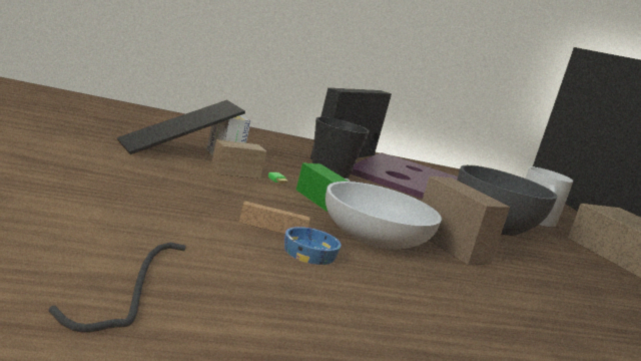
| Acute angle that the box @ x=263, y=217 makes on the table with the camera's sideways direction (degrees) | 2 |
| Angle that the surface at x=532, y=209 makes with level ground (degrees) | 83 |
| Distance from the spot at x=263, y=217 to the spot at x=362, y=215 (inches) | 4 |
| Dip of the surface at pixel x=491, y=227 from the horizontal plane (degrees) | 90 |
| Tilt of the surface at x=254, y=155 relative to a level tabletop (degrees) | 89 |
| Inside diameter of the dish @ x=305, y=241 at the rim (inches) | 2 |
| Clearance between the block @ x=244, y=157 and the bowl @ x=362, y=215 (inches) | 5 |
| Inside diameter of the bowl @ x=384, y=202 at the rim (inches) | 5 |
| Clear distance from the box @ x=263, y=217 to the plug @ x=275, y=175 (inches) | 7 |
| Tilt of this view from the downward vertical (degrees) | 75 |
